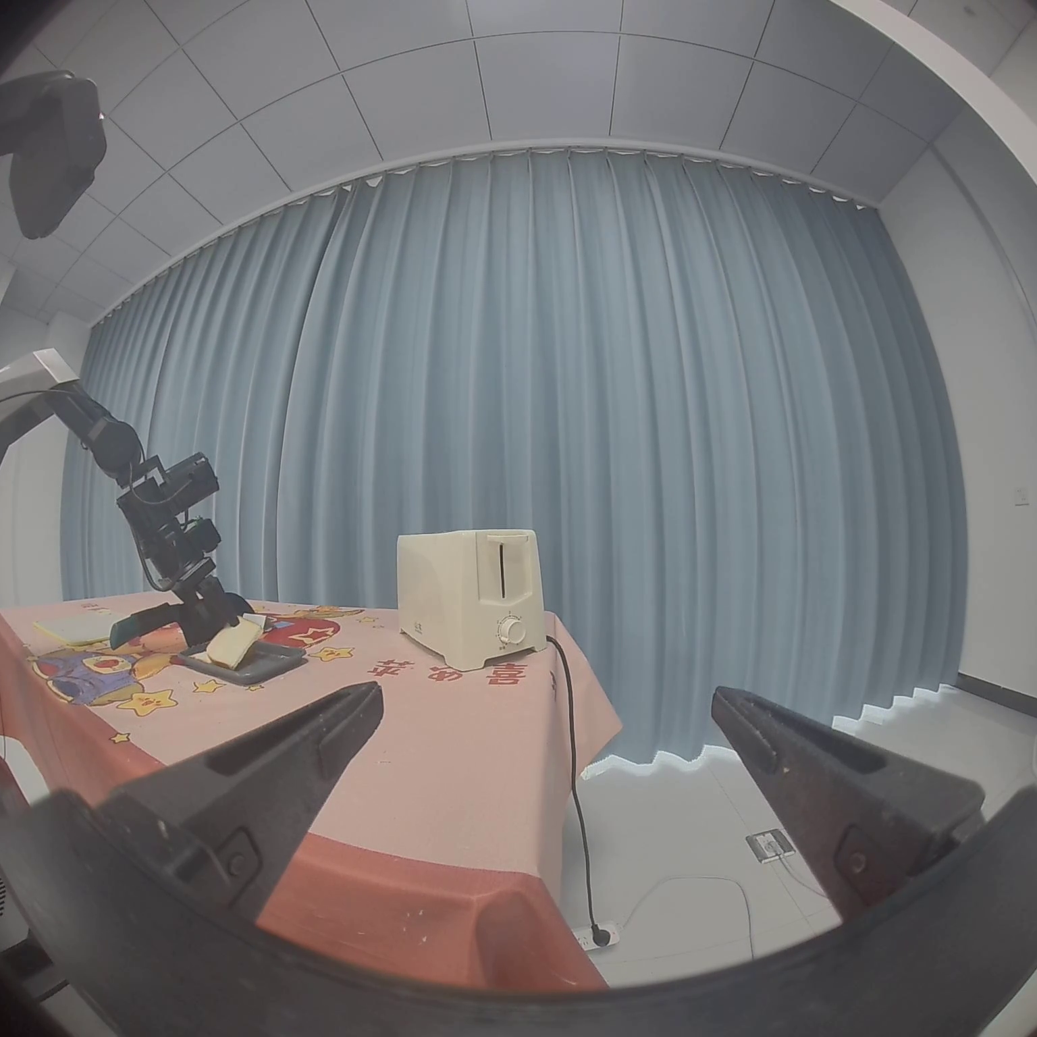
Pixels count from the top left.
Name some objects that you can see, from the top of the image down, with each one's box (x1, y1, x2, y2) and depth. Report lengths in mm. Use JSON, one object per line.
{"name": "blue curtain", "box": [62, 150, 965, 761], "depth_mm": 1228}
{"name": "cream toaster", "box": [397, 529, 546, 671], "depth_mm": 384}
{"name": "dark gray tray", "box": [176, 641, 307, 686], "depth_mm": 344}

